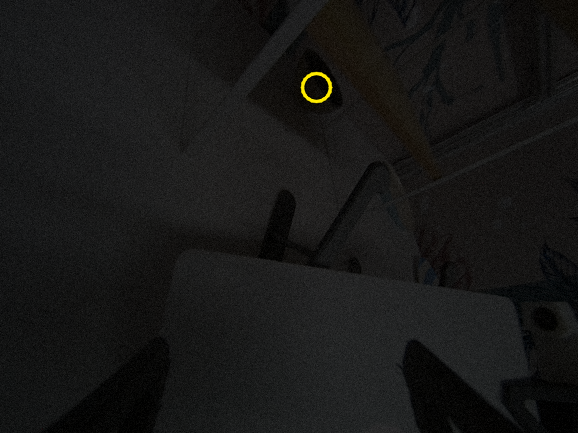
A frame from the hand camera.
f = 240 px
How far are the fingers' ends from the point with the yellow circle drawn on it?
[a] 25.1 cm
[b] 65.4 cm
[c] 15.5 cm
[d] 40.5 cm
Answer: [d] 40.5 cm
